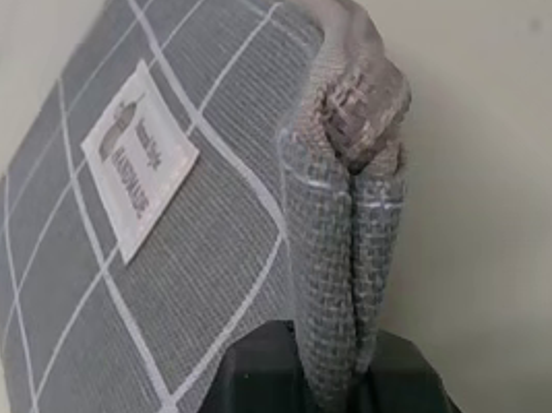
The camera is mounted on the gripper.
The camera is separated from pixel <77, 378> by 0.155 m.
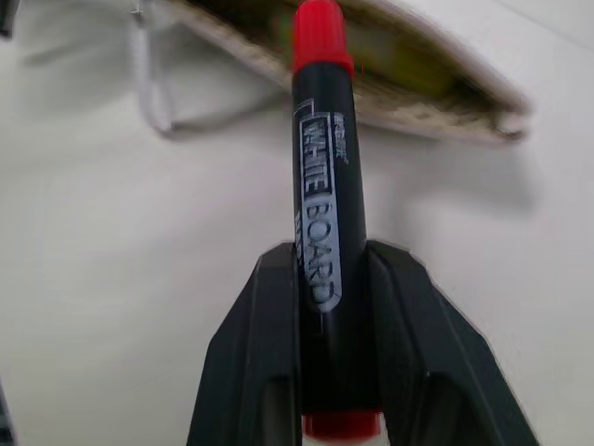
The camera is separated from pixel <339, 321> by 0.077 m.
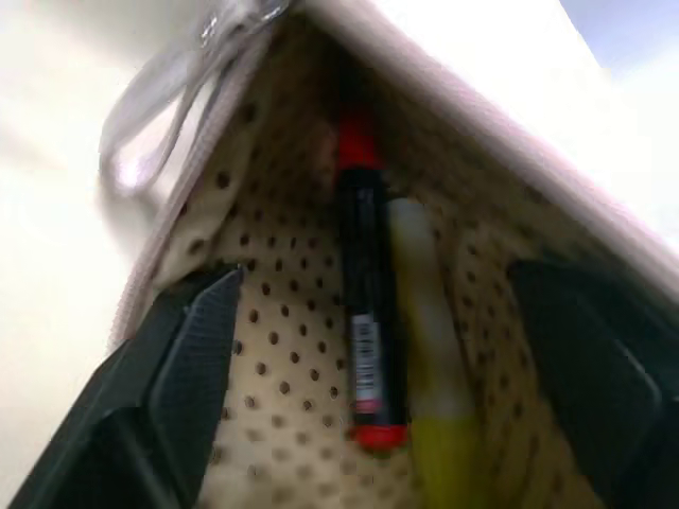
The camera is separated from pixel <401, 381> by 0.128 m.
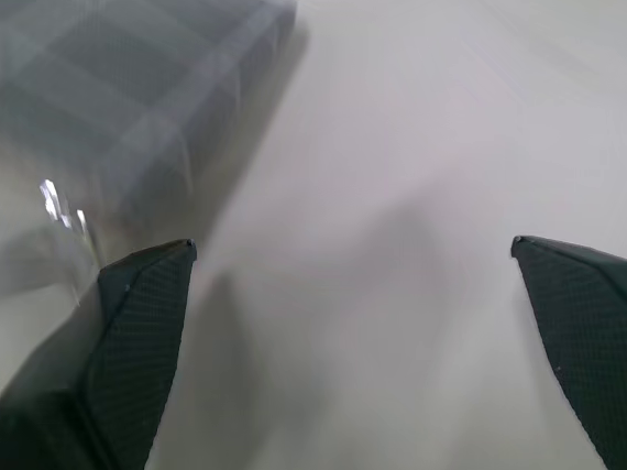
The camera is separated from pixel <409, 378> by 0.106 m.
